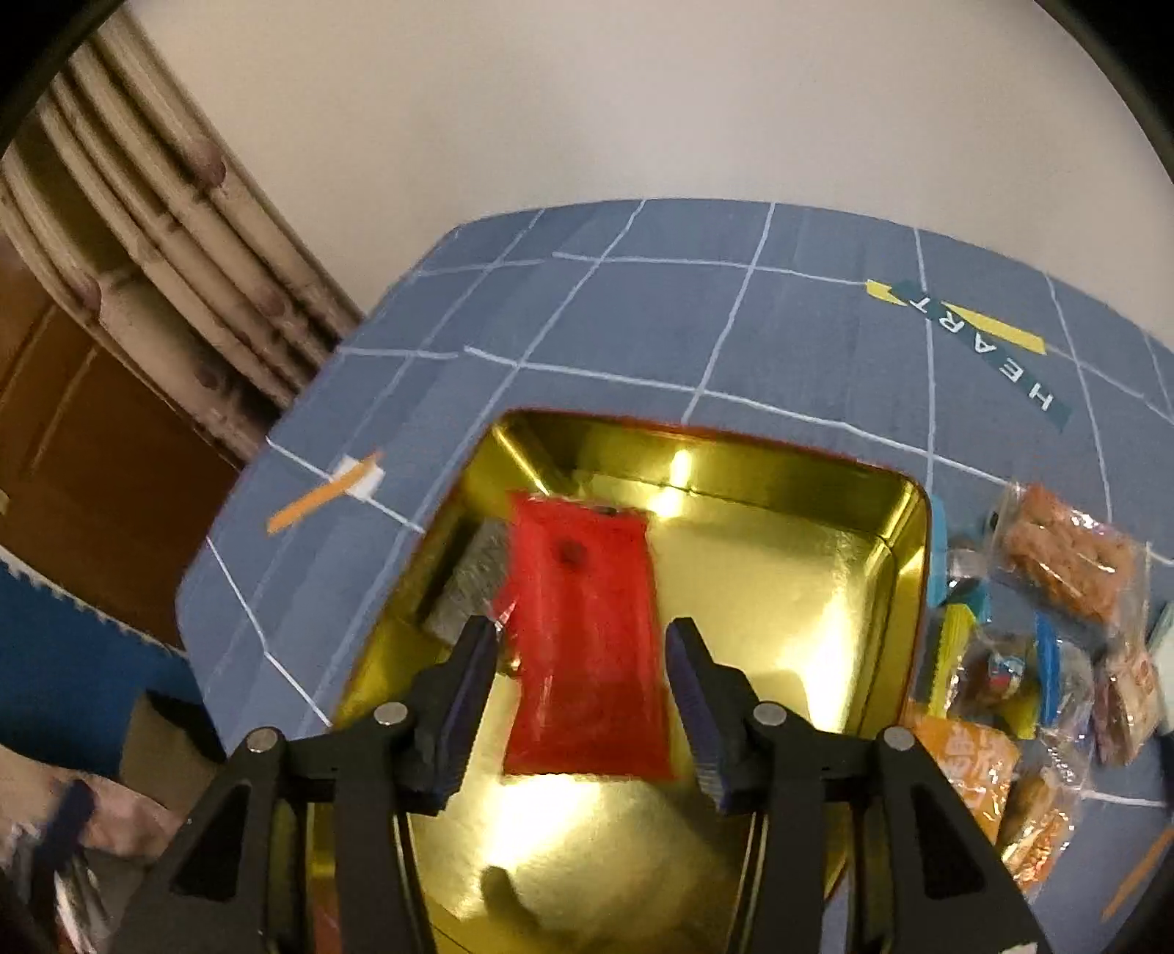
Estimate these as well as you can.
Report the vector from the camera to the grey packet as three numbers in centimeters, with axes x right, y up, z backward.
[-4.4, -3.3, -17.8]
